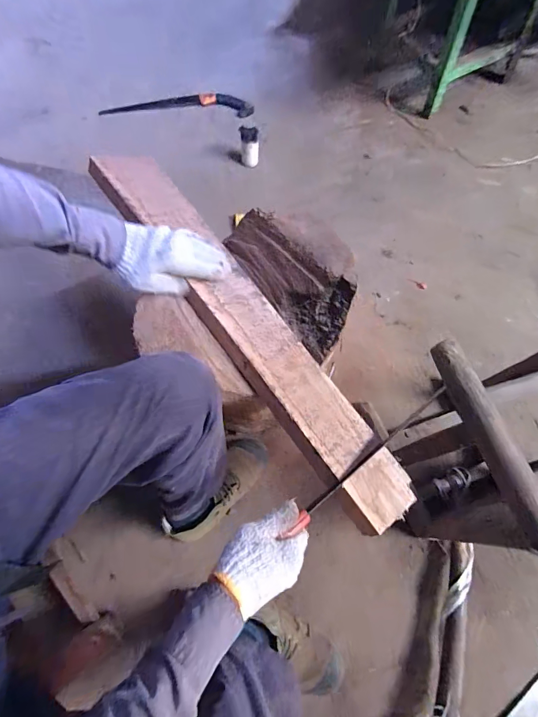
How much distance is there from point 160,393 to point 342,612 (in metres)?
0.652

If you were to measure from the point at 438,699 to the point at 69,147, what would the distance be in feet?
5.990

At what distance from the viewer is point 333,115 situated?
129.7 cm

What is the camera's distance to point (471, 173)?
3.621 ft

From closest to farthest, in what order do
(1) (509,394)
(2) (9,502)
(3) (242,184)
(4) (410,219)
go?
(2) (9,502)
(1) (509,394)
(4) (410,219)
(3) (242,184)

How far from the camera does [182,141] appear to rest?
128.7cm

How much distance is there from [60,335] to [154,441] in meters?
0.823

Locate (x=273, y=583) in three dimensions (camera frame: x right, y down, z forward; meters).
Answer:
(0.005, 0.251, 0.394)

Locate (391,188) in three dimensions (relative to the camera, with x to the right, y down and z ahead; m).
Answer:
(0.390, -0.541, 1.122)

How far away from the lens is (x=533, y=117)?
3.923 feet

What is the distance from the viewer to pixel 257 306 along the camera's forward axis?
1.931ft

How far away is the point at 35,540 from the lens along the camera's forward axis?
377 millimetres

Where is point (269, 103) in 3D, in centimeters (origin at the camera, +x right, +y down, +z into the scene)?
(0.3, -96.7, 133.7)

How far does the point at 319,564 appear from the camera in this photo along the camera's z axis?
74.3cm

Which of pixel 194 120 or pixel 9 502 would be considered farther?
pixel 194 120

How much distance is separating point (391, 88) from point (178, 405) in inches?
57.82

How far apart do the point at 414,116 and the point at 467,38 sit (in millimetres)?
229

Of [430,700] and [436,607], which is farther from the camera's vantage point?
[436,607]

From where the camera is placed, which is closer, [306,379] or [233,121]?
[306,379]

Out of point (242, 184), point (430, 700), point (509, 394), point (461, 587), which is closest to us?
point (509, 394)

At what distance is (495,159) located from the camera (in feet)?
4.013

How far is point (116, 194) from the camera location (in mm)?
611

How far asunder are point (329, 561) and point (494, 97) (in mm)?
1569
